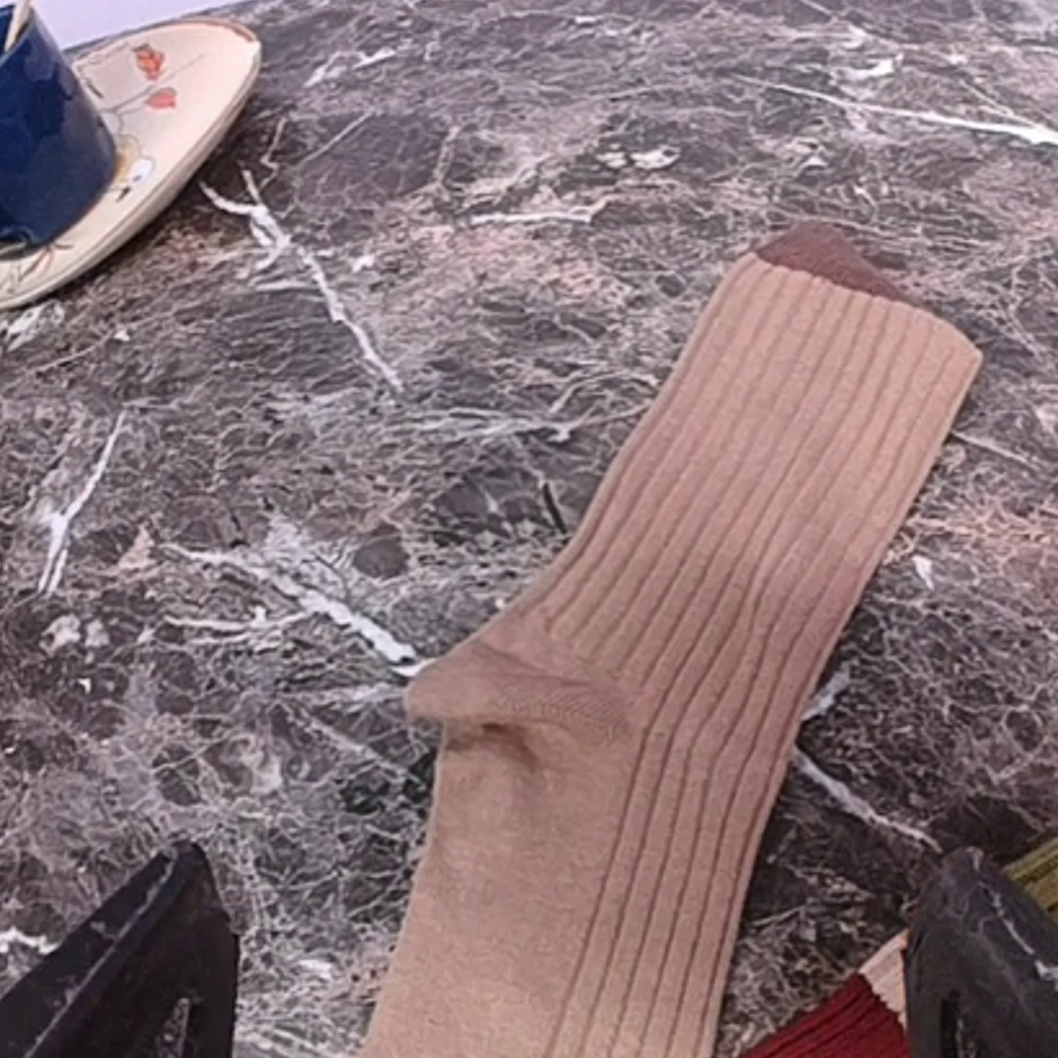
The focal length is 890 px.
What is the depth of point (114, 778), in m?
0.229
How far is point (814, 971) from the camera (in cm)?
18.2
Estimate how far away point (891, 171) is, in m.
0.270
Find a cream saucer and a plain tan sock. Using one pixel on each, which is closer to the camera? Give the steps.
Cream saucer: pixel (174, 83), depth: about 35.3 cm
Plain tan sock: pixel (620, 716), depth: about 21.2 cm
Comparison: 21.2 < 35.3
Answer: plain tan sock
